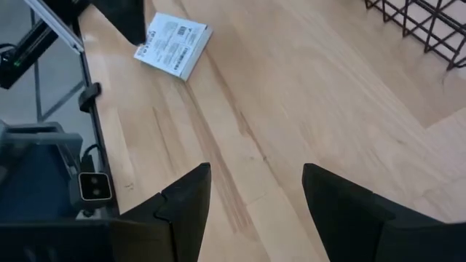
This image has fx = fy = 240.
Operator: Would the hand remain short of the packet following a 500 millimetres forward move along its axis?
(1) No
(2) Yes
Robot: 1
